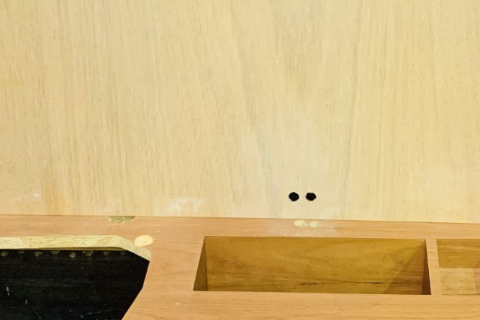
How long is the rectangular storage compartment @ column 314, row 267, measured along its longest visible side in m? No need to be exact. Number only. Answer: 0.3
